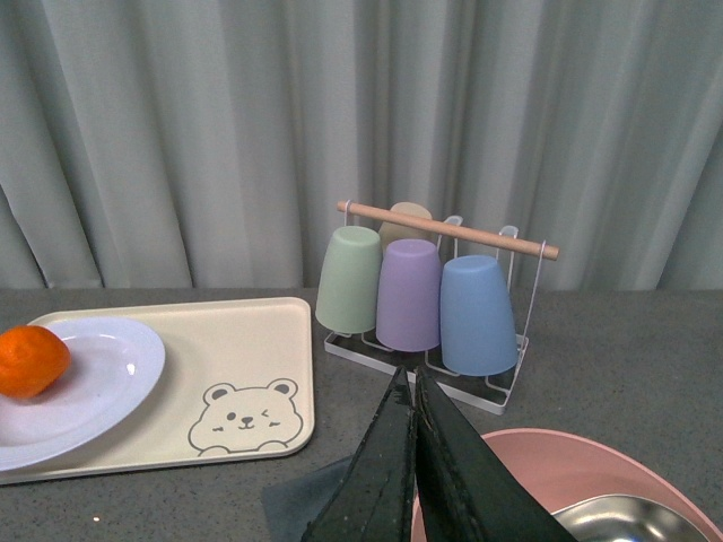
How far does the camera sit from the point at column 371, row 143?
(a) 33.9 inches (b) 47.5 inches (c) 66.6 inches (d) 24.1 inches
(d) 24.1 inches
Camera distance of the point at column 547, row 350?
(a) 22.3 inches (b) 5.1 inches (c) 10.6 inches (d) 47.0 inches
(a) 22.3 inches
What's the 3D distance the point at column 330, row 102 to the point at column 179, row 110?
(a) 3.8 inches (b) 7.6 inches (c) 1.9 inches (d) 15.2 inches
(b) 7.6 inches
